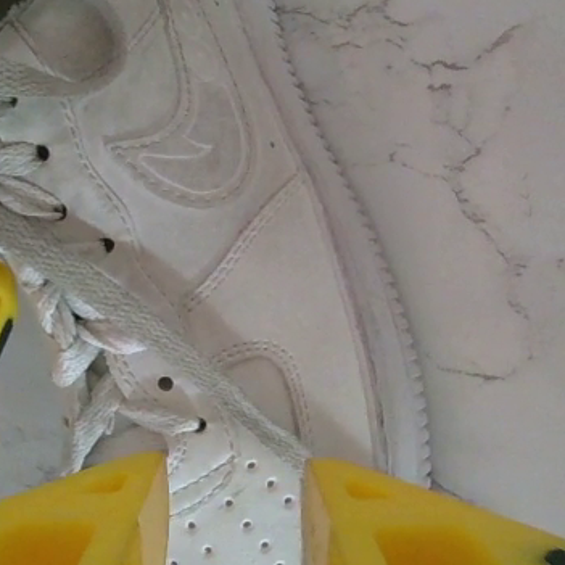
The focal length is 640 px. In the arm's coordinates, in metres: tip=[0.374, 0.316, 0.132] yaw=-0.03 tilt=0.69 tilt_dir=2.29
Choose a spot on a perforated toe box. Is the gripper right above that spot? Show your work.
Perforated toe box: at (250, 560)
Where the gripper would land: (410, 386)
Offset right in the picture ≈ -0.032 m
Offset up in the picture ≈ -0.042 m
Picture right, in the arm's axes = (cos(yaw), sin(yaw)) = (cos(-0.03), sin(-0.03)) = (1.000, -0.030)
Picture up, in the arm's axes = (-sin(yaw), cos(yaw)) = (0.030, 1.000)
Move = offset right × picture right + offset up × picture up = -0.032 × (1.000, -0.030) + (-0.042) × (0.030, 1.000) = (-0.033, -0.041) m
Goal = tip + move = (0.374, 0.316) + (-0.033, -0.041) = (0.341, 0.275) m
Distance to move = √((-0.033)² + (-0.041)²) = 0.053 m
Lined up (within 0.02 m)? 0.053 ≥ 0.02, so no
